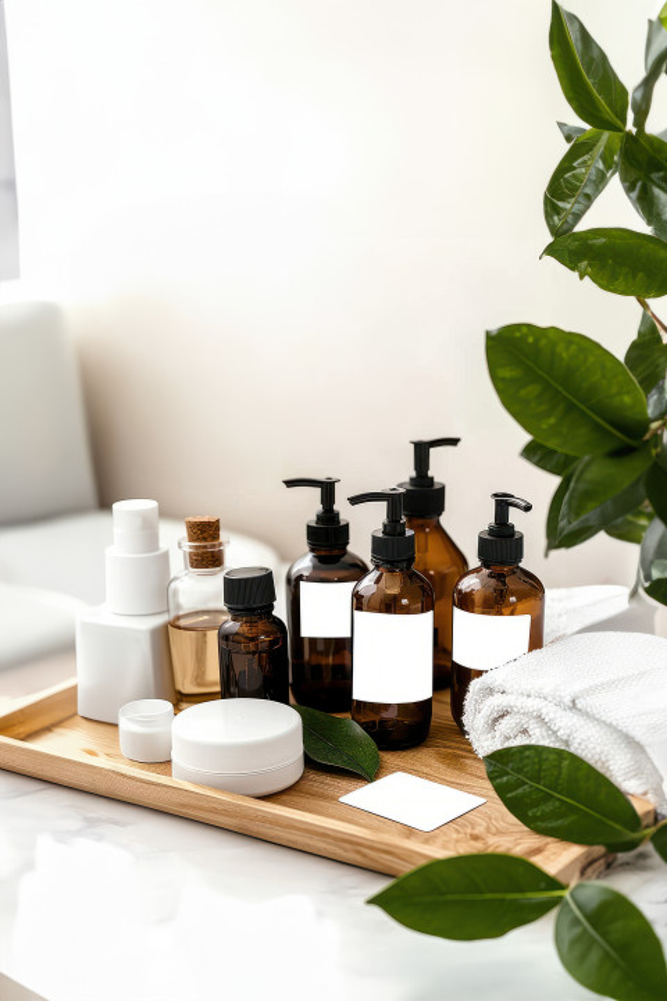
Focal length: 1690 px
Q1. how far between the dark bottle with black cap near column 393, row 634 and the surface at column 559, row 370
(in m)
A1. 0.475

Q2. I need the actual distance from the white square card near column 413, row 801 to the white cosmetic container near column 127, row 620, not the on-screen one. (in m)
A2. 0.254

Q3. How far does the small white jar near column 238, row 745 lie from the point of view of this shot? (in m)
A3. 1.066

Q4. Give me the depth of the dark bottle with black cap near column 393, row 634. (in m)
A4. 1.128

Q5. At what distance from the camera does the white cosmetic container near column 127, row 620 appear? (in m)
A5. 1.193

